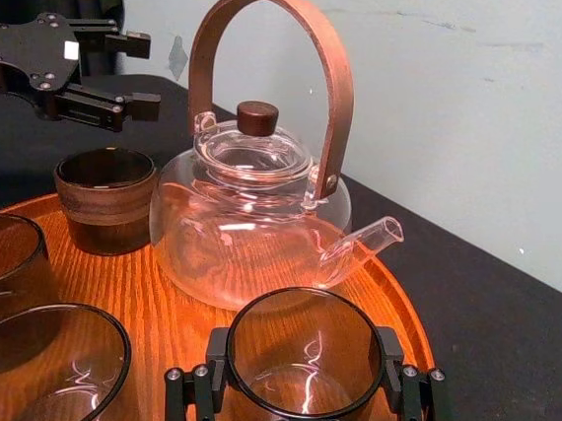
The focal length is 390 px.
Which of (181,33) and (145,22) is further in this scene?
(145,22)

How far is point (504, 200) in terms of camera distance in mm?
346

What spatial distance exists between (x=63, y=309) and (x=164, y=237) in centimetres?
8.8

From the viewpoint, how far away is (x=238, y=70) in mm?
593

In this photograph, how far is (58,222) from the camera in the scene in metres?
0.322

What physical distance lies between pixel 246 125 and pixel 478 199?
245 mm

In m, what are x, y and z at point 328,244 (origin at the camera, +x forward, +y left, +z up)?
(0.239, -0.029, -0.021)

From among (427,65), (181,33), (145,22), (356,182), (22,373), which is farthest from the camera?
(145,22)

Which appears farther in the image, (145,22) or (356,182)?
(145,22)

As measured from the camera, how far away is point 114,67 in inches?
37.09

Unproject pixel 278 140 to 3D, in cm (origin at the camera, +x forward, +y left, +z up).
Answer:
(26.0, 0.2, 4.6)

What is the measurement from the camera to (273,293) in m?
0.182

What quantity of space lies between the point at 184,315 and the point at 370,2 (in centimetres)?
35.3

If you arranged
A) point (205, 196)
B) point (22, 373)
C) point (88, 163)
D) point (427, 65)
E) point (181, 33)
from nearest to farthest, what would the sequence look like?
point (22, 373), point (205, 196), point (88, 163), point (427, 65), point (181, 33)

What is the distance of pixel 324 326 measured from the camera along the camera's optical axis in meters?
0.187

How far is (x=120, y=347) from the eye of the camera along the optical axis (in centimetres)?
16.4

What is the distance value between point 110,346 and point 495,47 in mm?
356

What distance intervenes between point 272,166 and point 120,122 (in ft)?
0.353

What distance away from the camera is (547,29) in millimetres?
293

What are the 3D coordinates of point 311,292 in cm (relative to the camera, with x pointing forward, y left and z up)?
(18.4, -1.4, -3.9)

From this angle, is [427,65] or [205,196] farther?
[427,65]

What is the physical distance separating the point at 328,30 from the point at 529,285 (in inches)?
10.72

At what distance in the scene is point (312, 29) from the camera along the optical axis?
192mm
